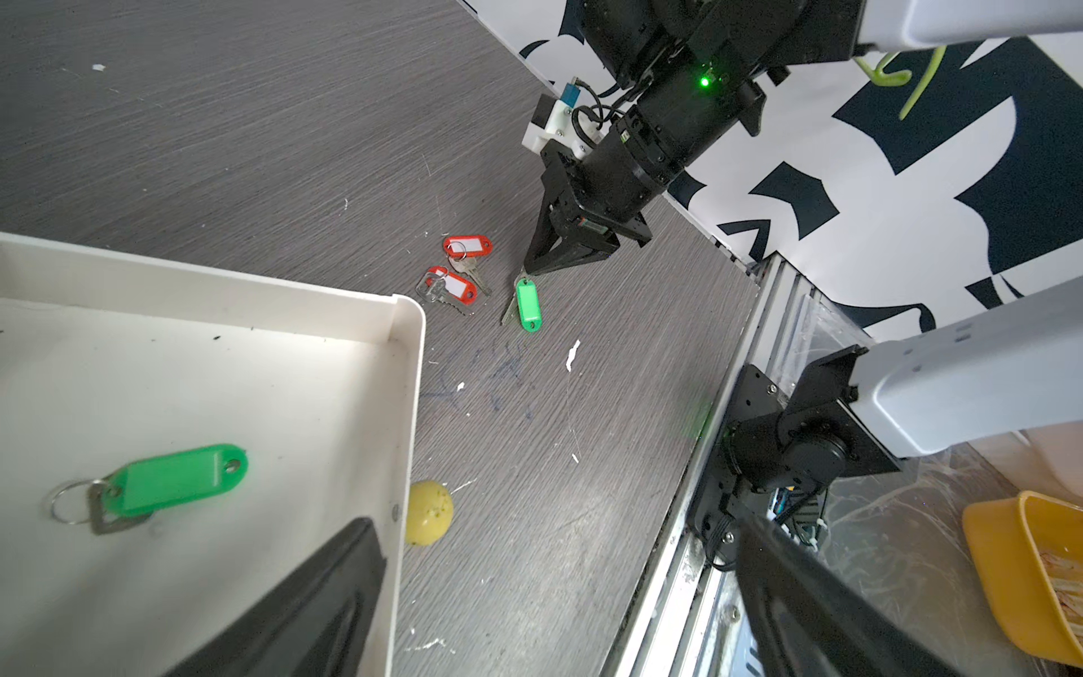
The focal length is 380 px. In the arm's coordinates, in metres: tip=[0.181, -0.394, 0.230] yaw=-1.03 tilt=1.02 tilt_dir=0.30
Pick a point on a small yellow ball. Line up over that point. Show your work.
Small yellow ball: at (428, 511)
Spot straight below the gripper: (442, 547)
Gap right in the picture: about -0.021 m
Gap up in the picture: about 0.013 m
Picture right, in the arm's axes = (cos(yaw), sin(yaw)) = (cos(-1.03), sin(-1.03)) = (0.515, -0.857)
Picture up, in the arm's axes = (-sin(yaw), cos(yaw)) = (0.857, 0.515)
Move = gap right * picture right + gap up * picture up = -0.021 * (0.515, -0.857) + 0.013 * (0.857, 0.515) = (0.000, 0.025) m
Target = tip + move = (0.181, -0.394) + (0.000, 0.025) = (0.181, -0.369) m
Distance to move = sqrt(0.000^2 + 0.025^2) = 0.025 m
Lined up before moving (within 0.02 m)? 0.025 >= 0.02, so no
